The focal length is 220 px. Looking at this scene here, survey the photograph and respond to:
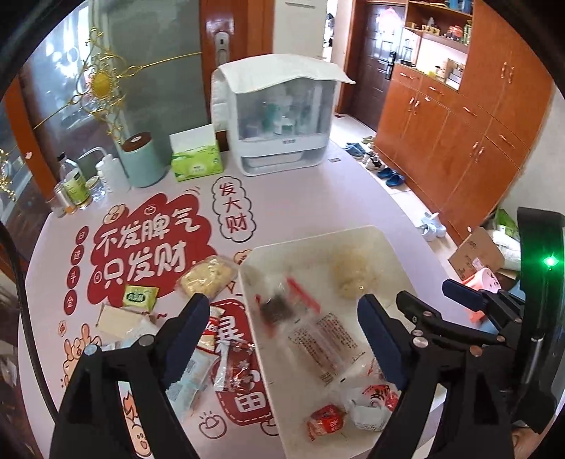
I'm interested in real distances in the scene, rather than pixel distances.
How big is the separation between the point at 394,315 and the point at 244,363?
0.255 metres

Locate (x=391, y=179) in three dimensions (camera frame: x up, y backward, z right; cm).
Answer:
(54.7, -175.3, 101.1)

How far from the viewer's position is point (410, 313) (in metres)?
0.137

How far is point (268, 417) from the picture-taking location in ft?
0.778

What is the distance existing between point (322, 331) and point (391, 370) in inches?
8.82

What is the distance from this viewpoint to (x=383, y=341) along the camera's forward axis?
0.081 m

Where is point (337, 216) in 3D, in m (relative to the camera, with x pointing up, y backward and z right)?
(0.050, -0.473, 0.126)

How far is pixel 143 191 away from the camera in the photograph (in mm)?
510

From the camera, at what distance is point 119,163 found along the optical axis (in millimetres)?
448

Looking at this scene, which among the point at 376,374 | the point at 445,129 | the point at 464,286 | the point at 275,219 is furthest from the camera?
the point at 445,129

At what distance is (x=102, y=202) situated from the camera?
1.579 feet

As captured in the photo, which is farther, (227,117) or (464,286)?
(227,117)

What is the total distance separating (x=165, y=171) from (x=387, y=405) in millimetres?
729

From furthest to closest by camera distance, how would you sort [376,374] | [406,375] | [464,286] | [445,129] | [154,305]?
[445,129]
[154,305]
[376,374]
[464,286]
[406,375]

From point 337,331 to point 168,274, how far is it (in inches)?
12.30

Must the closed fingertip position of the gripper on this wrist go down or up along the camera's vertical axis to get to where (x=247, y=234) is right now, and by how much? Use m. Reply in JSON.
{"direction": "up", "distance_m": 0.045}

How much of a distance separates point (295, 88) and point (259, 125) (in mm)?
120

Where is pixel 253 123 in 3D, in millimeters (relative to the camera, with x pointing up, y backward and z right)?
(255, -428, -60)

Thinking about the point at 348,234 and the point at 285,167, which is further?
the point at 285,167

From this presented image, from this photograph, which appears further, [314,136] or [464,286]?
[314,136]

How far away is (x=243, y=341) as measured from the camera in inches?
12.11

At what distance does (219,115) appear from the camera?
0.494 meters

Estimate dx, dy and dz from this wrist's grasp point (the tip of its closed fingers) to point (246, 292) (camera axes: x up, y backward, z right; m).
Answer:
(-0.036, -0.150, -0.045)

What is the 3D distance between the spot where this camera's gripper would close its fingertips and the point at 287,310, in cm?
20.8

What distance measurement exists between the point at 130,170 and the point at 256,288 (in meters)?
0.469

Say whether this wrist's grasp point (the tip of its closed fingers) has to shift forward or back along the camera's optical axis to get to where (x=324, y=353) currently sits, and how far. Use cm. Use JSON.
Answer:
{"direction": "forward", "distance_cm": 13.1}

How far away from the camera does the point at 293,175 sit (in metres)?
0.556
